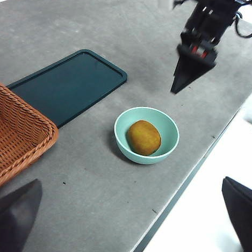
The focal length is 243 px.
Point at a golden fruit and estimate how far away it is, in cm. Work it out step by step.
Position in the image: (143, 137)
Edges: (134, 123), (153, 153)
Size in pixels = √((153 - 134)² + (153 - 123)²) = 36 px
Actual size ≈ 6.9 cm
Depth = focal length × actual size / size in pixels = 243 × 6.9 / 36 = 46.6 cm
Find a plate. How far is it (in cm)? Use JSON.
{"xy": [66, 86], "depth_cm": 56.5}
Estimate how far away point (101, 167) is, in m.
0.444
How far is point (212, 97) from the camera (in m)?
0.615
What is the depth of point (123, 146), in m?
0.418
